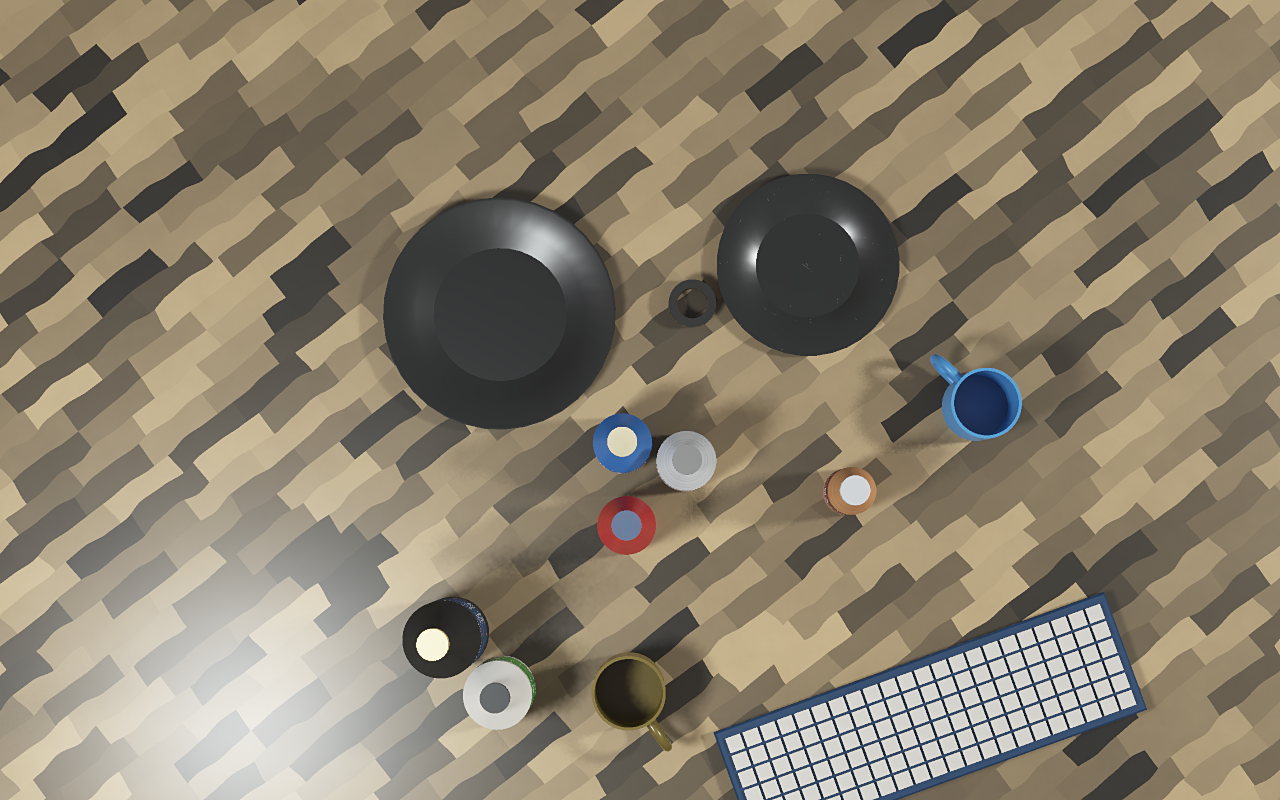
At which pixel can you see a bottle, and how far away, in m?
(686, 461), 2.901 m

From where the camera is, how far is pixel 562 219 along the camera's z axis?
3.028 meters

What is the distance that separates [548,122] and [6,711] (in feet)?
2.755

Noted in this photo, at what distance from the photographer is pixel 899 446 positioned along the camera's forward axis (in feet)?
9.970

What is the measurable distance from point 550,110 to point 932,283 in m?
0.442

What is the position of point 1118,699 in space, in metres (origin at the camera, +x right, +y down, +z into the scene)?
(0.498, 0.312, 3.011)

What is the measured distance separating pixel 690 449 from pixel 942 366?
0.920ft

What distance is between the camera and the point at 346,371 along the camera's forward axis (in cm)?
304.3

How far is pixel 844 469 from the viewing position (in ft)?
9.656

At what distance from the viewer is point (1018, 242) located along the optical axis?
3048mm

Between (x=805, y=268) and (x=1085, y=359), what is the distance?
310mm

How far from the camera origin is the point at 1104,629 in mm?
3014

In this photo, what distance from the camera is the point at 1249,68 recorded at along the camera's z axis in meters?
3.056

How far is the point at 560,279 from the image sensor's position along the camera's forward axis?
9.978 ft

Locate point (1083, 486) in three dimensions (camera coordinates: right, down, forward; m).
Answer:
(0.466, 0.091, 3.037)
